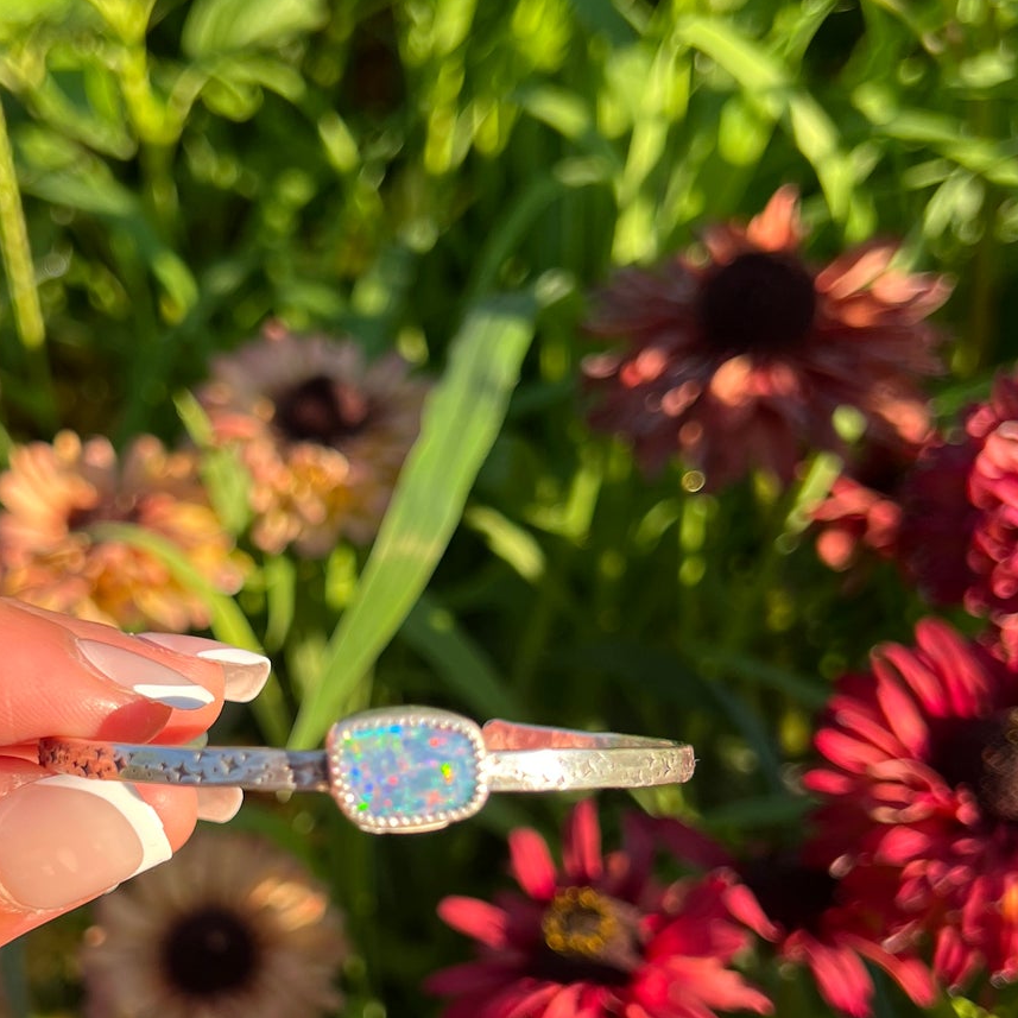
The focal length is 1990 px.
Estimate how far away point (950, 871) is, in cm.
16.5
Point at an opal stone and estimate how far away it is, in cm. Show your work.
Location: (406, 767)
Opposite edges: (330, 765), (484, 772)
Span in the image = sqrt((484 - 330)^2 + (772 - 765)^2) = 154 px
Actual span ≈ 1.3 cm
Distance = focal length * actual span / span in the image = 1990 * 1.3 / 154 = 16.8 cm
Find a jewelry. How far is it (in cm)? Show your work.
Location: (399, 765)
Opposite edges: (42, 765), (691, 765)
Span in the image = 691 - 42 = 649 px
Actual span ≈ 5.6 cm
Distance = focal length * actual span / span in the image = 1990 * 5.6 / 649 = 17.2 cm
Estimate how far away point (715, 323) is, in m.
0.211
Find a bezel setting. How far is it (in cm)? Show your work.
Location: (410, 767)
Opposite edges: (328, 763), (488, 770)
Span in the image = sqrt((488 - 328)^2 + (770 - 763)^2) = 160 px
Actual span ≈ 1.4 cm
Distance = focal length * actual span / span in the image = 1990 * 1.4 / 160 = 17.4 cm
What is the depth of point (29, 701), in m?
0.180
